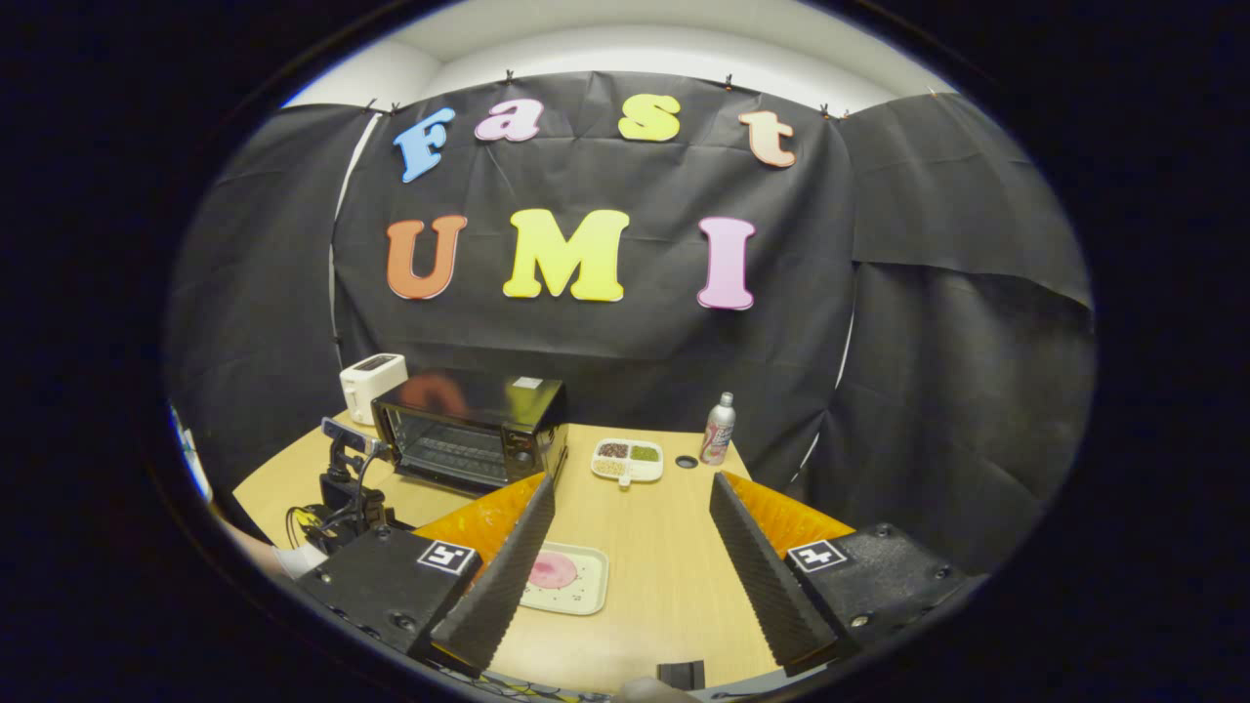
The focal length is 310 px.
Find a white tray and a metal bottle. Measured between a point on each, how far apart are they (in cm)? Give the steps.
White tray: pixel (645, 470), depth ≈ 62.0 cm
Metal bottle: pixel (723, 416), depth ≈ 62.3 cm
Gap across the image ≈ 20.8 cm
Depth gap = 62.3 - 62.0 = 0.3 cm
Total distance = sqrt(gap across the image^2 + depth gap^2) = sqrt(20.8^2 + 0.3^2) = 20.8 cm
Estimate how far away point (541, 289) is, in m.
0.816
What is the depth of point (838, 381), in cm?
79.9
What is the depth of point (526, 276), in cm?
80.9
